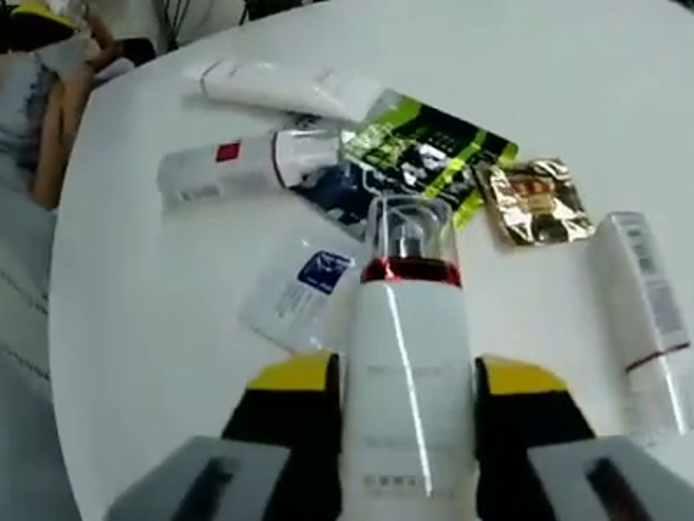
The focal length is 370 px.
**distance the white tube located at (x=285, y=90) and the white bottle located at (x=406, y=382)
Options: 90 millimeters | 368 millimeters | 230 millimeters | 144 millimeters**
230 millimeters

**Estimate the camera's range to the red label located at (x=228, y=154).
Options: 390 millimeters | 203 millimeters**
203 millimeters

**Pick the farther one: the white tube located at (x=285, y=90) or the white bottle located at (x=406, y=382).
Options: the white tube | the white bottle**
the white tube

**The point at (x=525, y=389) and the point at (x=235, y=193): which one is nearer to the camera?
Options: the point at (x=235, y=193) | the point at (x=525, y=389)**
the point at (x=525, y=389)

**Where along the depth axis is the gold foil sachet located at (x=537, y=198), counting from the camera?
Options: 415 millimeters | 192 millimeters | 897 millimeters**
192 millimeters

